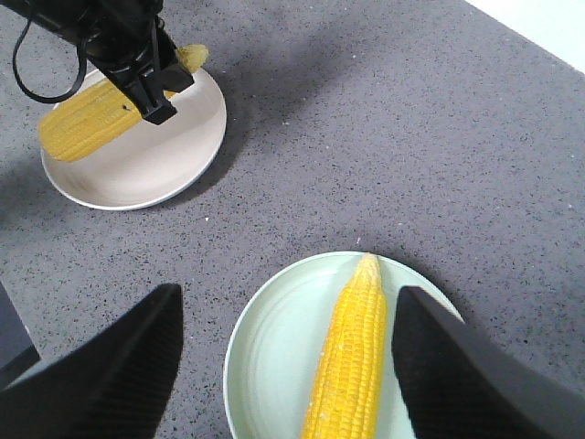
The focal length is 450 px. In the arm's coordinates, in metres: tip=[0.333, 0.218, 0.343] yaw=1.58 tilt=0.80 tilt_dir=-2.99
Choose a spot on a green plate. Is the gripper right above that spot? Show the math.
Green plate: pixel (265, 357)
Going straight down, the gripper lands at: (328, 376)
Gap right in the picture ≈ -0.051 m
Gap up in the picture ≈ 0.016 m
Picture right, in the arm's axes = (cos(yaw), sin(yaw)) = (cos(1.58), sin(1.58)) = (-0.009, 1.000)
Picture up, in the arm's axes = (-sin(yaw), cos(yaw)) = (-1.000, -0.009)
Move = gap right × picture right + gap up × picture up = -0.051 × (-0.009, 1.000) + 0.016 × (-1.000, -0.009) = (-0.016, -0.051) m
New position = tip + move = (0.333, 0.218) + (-0.016, -0.051) = (0.317, 0.167) m
Length of the move = √((-0.016)² + (-0.051)²) = 0.053 m
Lined up (within 0.02 m)? 0.053 ≥ 0.02, so no
